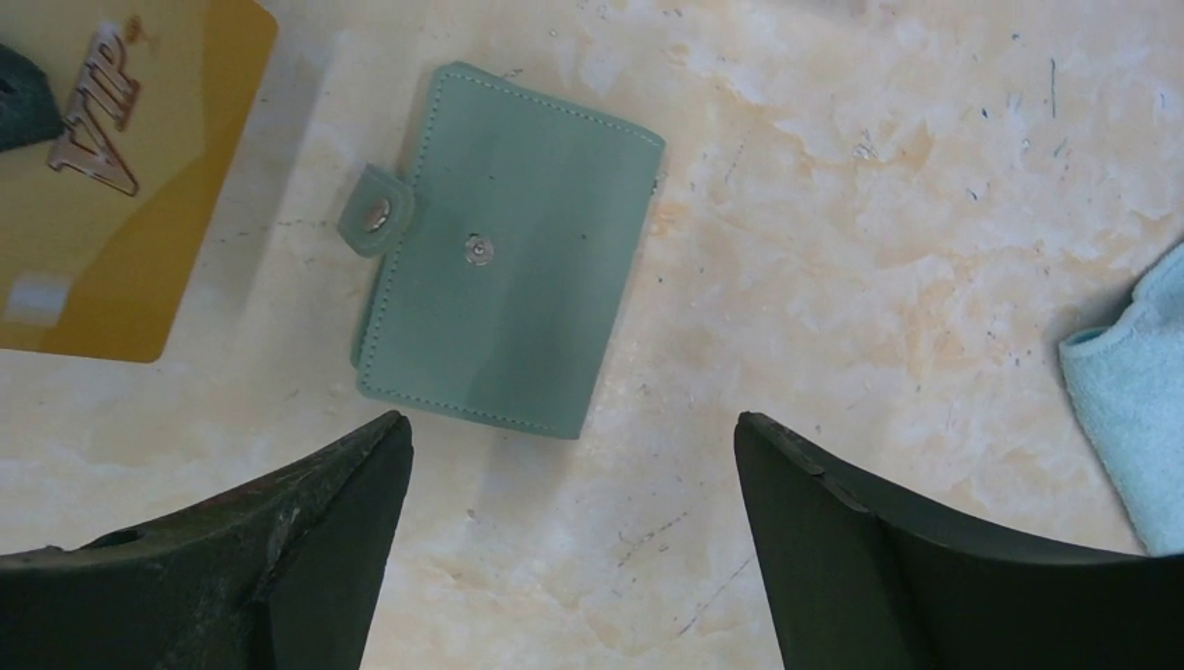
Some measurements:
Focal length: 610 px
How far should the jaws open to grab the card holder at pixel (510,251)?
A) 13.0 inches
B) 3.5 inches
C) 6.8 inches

B

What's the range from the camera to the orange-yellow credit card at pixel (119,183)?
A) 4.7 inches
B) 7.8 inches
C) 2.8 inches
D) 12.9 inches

A

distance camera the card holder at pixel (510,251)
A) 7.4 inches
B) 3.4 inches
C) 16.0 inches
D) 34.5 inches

A

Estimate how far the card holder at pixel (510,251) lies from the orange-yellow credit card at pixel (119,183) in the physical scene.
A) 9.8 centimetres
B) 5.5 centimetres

A

